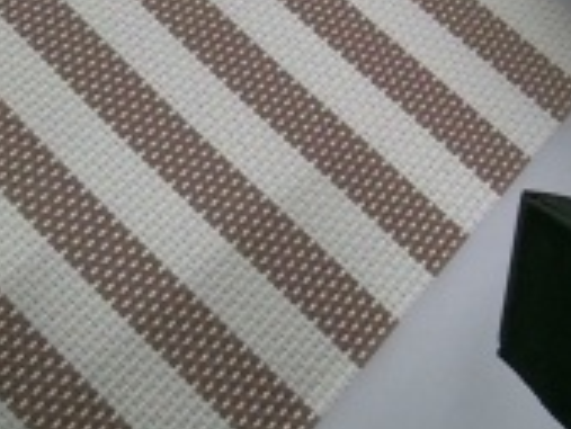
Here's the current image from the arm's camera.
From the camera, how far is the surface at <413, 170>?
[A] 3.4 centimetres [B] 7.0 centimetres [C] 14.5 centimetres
[C]

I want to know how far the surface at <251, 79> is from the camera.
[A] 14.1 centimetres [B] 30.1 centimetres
[A]

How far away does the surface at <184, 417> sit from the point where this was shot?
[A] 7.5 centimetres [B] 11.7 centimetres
[B]

